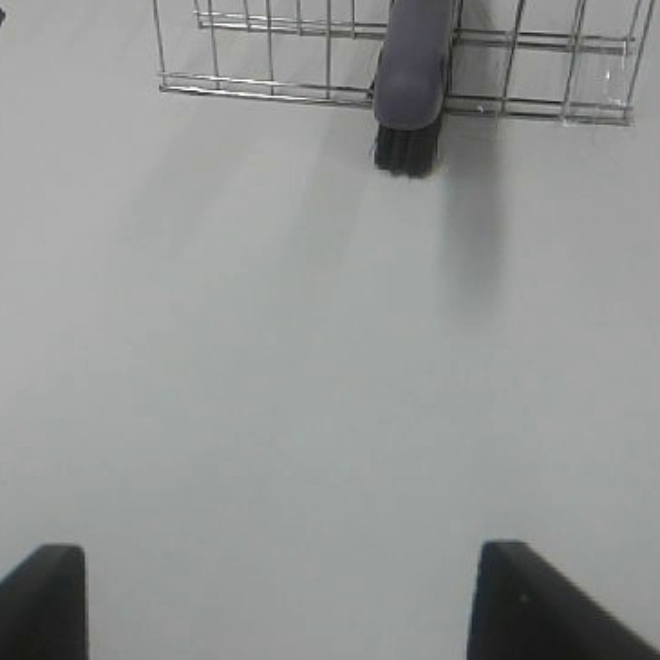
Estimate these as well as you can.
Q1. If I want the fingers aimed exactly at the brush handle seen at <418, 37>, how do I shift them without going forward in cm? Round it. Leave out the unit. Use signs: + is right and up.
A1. [+7, +7]

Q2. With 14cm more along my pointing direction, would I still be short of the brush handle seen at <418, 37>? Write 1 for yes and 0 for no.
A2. 1

